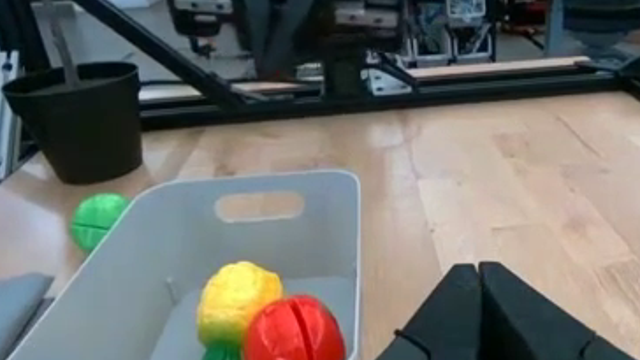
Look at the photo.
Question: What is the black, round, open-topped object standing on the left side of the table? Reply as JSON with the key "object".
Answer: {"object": "pot"}

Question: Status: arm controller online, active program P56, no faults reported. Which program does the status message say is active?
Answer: The active program is P56.

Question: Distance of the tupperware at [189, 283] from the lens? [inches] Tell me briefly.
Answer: Somewhere near 15.8 inches.

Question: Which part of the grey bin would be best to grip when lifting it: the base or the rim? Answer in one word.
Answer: Rim

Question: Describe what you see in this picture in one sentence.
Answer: A dark gripper reaches over a light wooden table that holds a grey plastic bin with colourful toy produce inside, a green toy piece beside it and a black pot, with black metal framing behind.

